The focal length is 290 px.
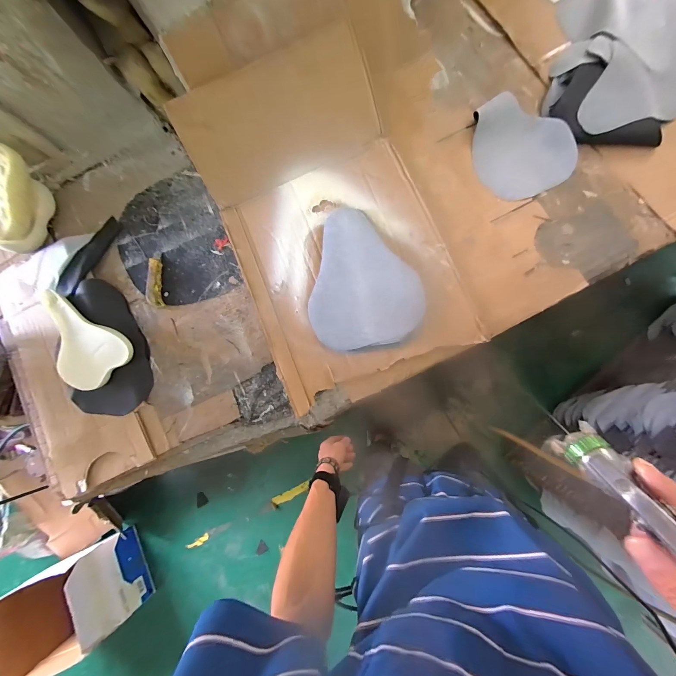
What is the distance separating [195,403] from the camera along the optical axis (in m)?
0.721

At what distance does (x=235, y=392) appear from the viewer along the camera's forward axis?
717 mm

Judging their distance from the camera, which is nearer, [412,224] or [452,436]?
[412,224]

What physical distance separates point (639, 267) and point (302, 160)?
1.639 m

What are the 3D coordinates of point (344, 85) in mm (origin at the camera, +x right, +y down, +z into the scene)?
(15, -605, 695)

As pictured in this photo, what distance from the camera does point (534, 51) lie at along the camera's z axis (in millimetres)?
792

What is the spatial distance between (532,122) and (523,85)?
16.8 centimetres

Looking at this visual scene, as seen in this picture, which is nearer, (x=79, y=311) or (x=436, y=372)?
(x=79, y=311)

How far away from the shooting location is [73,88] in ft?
2.175

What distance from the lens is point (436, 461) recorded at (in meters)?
1.349

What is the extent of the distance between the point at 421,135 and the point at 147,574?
7.253 ft

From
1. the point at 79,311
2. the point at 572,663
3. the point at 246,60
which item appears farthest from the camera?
the point at 79,311

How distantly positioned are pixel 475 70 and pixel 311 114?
0.473 meters

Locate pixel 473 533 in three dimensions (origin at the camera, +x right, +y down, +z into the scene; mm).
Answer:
(171, 247, 366)

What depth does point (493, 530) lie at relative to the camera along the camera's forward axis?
0.366 metres

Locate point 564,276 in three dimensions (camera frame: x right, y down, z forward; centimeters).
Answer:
(51.9, -14.0, 66.4)

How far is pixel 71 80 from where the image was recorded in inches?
25.69

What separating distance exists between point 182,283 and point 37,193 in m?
0.426

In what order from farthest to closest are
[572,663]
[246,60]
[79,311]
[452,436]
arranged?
[452,436] > [79,311] > [246,60] > [572,663]

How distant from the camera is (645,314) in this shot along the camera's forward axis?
4.425 feet

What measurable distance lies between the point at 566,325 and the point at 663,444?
72.9 cm

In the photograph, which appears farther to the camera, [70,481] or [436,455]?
[436,455]

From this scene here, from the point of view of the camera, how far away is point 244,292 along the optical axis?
2.400ft
